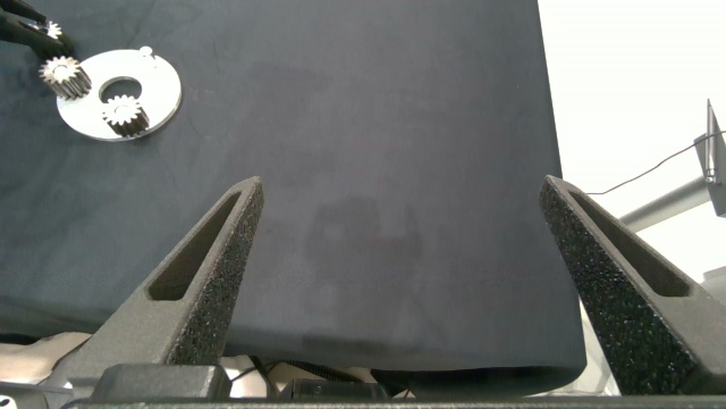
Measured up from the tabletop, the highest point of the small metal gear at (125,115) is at 3 cm.
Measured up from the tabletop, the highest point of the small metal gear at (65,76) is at 4 cm.
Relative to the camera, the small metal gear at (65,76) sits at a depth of 41 cm.
